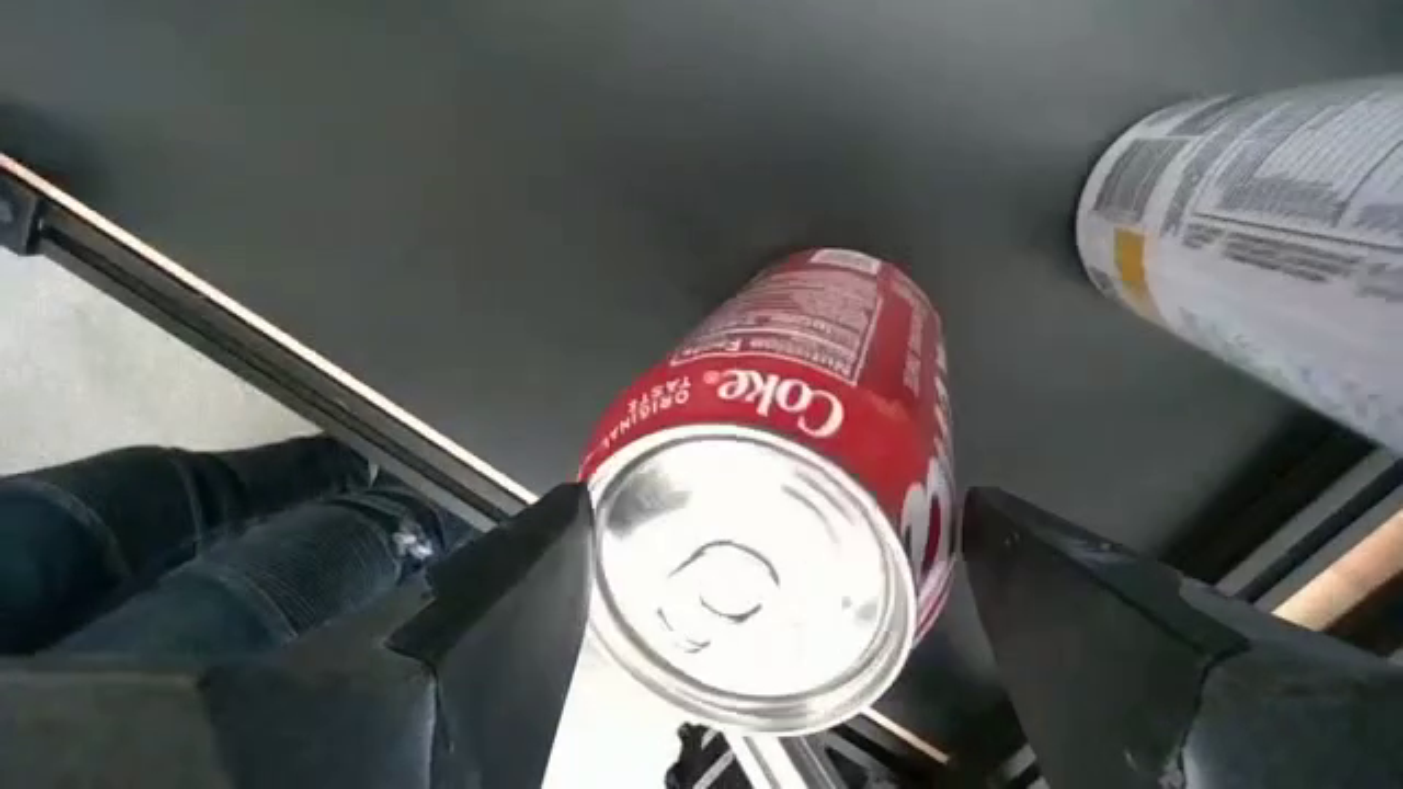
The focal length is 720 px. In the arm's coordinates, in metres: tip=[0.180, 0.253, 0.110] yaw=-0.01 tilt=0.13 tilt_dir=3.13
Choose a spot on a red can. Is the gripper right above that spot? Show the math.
Red can: at (766, 527)
Going straight down, the gripper lands at: (779, 520)
Offset right in the picture ~ -0.002 m
Offset up in the picture ~ 0.004 m
Picture right, in the arm's axes = (cos(yaw), sin(yaw)) = (cos(-0.01), sin(-0.01)) = (1.000, -0.010)
Picture up, in the arm's axes = (-sin(yaw), cos(yaw)) = (0.010, 1.000)
Move = offset right * picture right + offset up * picture up = -0.002 * (1.000, -0.010) + 0.004 * (0.010, 1.000) = (-0.002, 0.004) m
Goal = tip + move = (0.180, 0.253) + (-0.002, 0.004) = (0.178, 0.257) m
Distance to move = sqrt((-0.002)**2 + 0.004**2) = 0.004 m
Lined up (within 0.02 m)? 0.004 < 0.02, so yes
